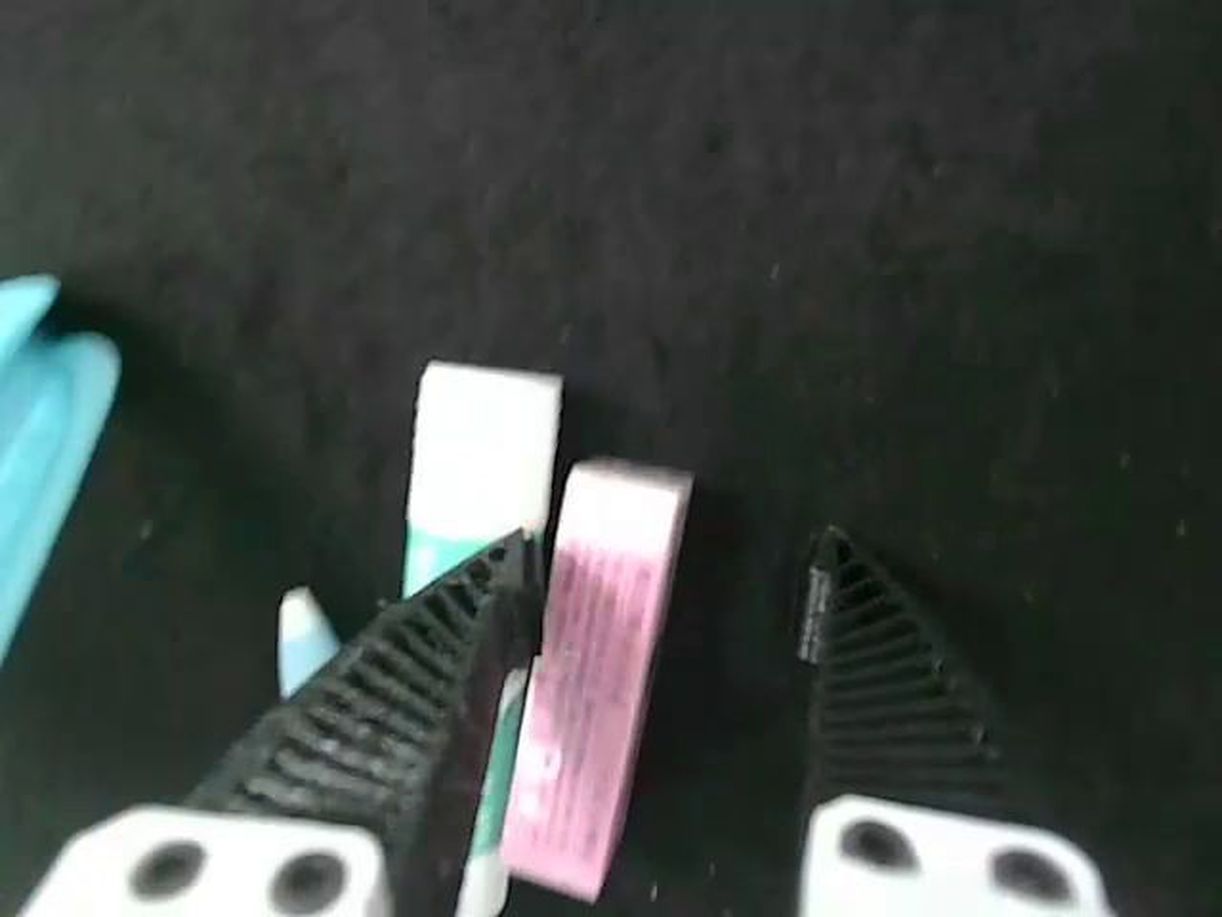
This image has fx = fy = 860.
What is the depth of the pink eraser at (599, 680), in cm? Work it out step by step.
True span ≈ 1.7 cm
Edges: (533, 668), (647, 690)
Apparent span = √((647 - 533)² + (690 - 668)²) = 116 px
Depth = focal length · true span / apparent span = 860 · 1.7 / 116 = 12.6 cm
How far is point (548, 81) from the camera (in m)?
0.13
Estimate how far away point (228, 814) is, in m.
0.08
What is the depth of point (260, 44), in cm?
14.3
